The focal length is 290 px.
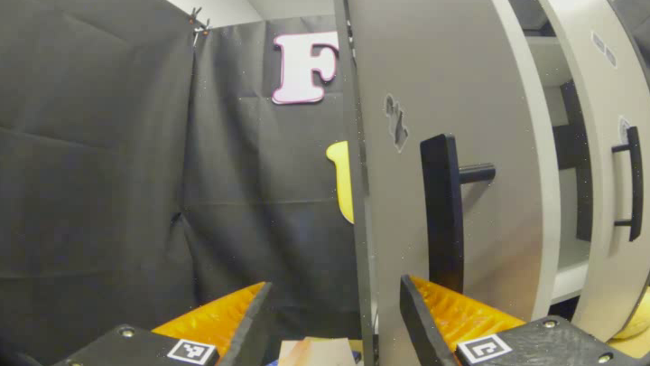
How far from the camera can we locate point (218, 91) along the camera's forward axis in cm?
101.7

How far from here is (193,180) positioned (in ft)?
3.163

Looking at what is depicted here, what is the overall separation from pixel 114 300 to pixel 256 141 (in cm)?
77.4

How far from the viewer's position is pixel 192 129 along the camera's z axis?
0.997 meters

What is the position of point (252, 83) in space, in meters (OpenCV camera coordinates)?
(-0.281, -0.421, 1.012)

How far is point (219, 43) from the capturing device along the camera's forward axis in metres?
1.069

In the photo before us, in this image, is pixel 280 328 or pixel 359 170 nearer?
pixel 359 170

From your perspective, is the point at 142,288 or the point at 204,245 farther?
the point at 204,245

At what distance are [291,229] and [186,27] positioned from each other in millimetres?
1096

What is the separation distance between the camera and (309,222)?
0.912 m

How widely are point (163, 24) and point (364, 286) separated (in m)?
1.262

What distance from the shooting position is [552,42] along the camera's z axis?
319 millimetres

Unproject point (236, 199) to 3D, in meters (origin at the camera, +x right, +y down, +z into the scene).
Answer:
(-0.298, 0.069, 0.942)

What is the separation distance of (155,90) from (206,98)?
211 mm

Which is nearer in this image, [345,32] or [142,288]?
[345,32]

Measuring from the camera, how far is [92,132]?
628mm

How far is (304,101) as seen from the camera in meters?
0.970

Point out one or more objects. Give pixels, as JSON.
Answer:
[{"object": "cabinet", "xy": [536, 70]}]
